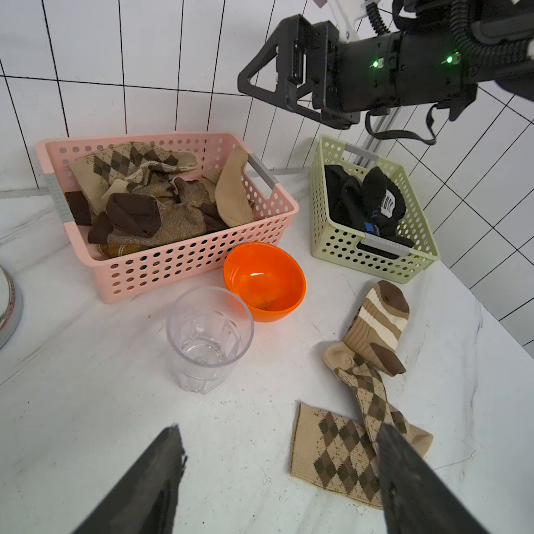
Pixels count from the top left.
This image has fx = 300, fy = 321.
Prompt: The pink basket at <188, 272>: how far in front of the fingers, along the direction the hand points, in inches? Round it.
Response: It's 12 inches.

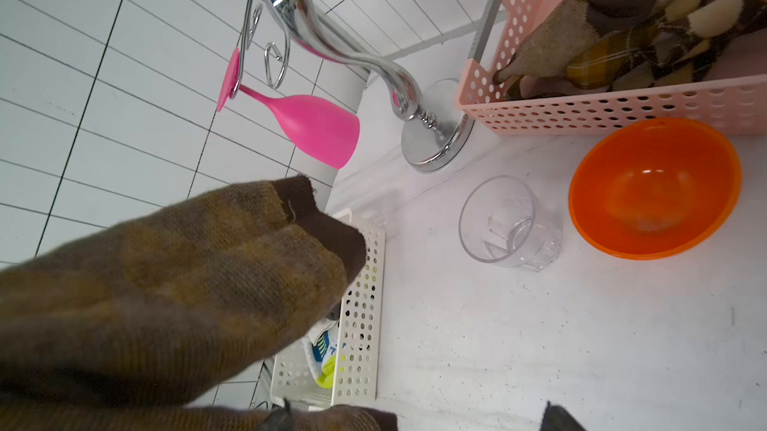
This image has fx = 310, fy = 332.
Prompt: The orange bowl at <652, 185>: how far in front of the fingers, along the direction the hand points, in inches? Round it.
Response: It's 8 inches.

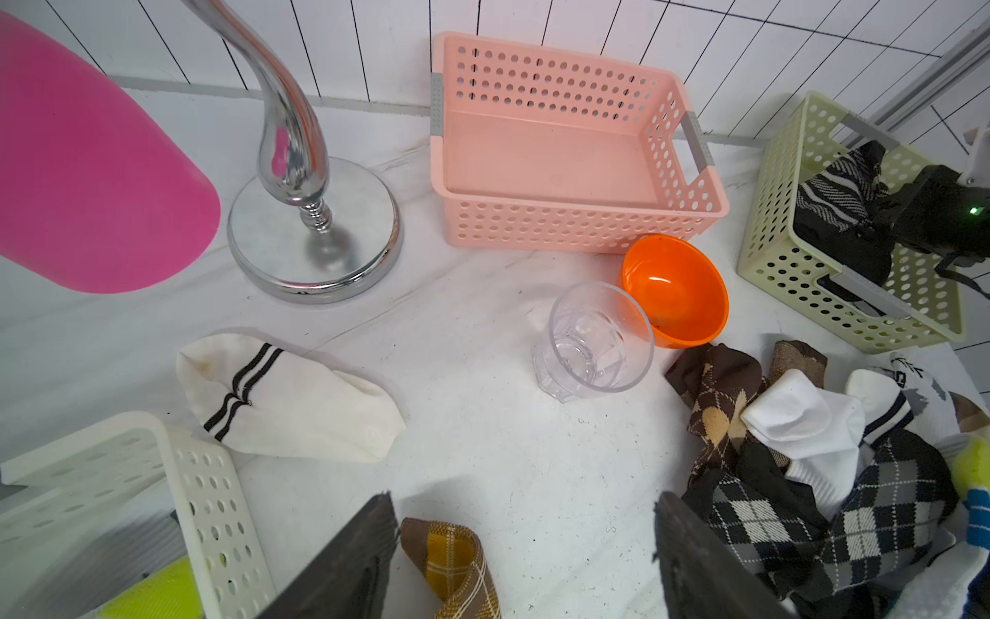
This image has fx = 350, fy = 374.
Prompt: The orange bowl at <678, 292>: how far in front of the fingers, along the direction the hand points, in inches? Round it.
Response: It's 11 inches.

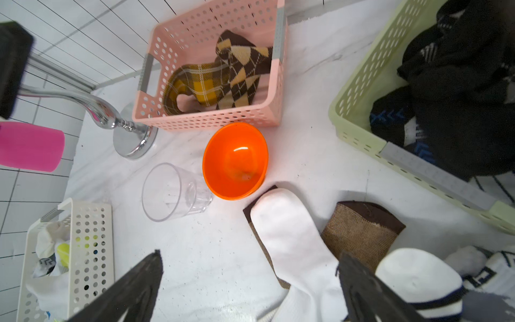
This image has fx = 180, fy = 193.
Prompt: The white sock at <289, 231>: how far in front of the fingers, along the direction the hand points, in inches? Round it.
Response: It's 5 inches.

